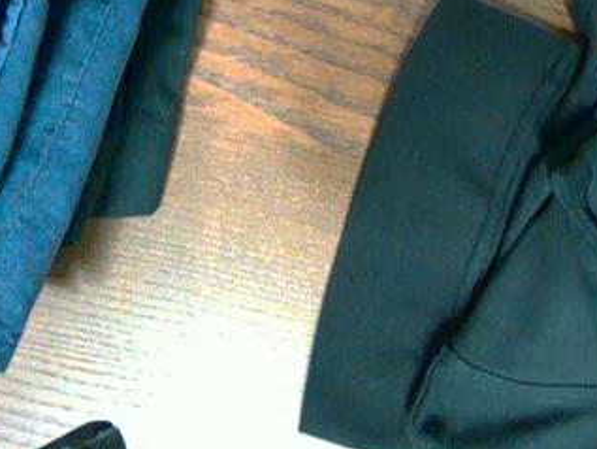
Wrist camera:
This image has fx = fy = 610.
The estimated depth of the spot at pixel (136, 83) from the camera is 25.9 cm.
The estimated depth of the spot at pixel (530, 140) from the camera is 27.2 cm.
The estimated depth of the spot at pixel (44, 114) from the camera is 21.3 cm.
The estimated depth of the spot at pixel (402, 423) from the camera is 27.0 cm.
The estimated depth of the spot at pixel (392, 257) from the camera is 27.3 cm.
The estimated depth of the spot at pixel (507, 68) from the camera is 27.4 cm.
